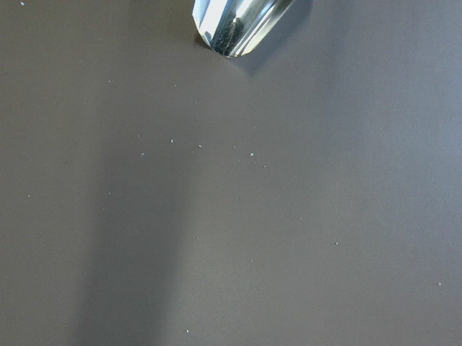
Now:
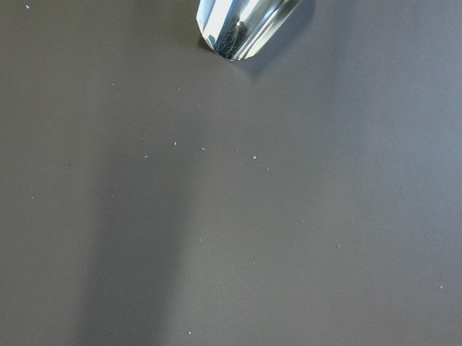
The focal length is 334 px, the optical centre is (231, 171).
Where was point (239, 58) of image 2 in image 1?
[235, 55]
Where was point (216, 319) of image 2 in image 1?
[214, 317]
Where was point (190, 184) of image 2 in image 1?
[187, 182]
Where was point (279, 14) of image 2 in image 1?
[275, 9]
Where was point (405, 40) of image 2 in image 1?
[402, 35]
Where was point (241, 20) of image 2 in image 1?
[237, 16]
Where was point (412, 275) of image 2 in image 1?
[411, 272]
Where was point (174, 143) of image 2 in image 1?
[170, 141]
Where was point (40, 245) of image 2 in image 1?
[37, 244]
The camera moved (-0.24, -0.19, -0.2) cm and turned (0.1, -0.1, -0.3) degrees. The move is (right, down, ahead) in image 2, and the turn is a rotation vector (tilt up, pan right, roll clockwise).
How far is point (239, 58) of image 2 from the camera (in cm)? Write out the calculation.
Match in image 1: (235, 55)
Lens distortion: small
Without the rotation = (235, 55) rotated by (-0.1, 0.1, 0.3) degrees = (236, 56)
Disparity in x = 236 - 239 = -3 px, too small to triangulate
Depth ≈ 32.6 cm
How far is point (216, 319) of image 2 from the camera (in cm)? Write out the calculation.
Match in image 1: (214, 317)
Lens distortion: small
Without the rotation = (214, 317) rotated by (-0.1, 0.1, 0.3) degrees = (214, 318)
Disparity in x = 214 - 216 = -2 px, too small to triangulate
Depth ≈ 33.7 cm
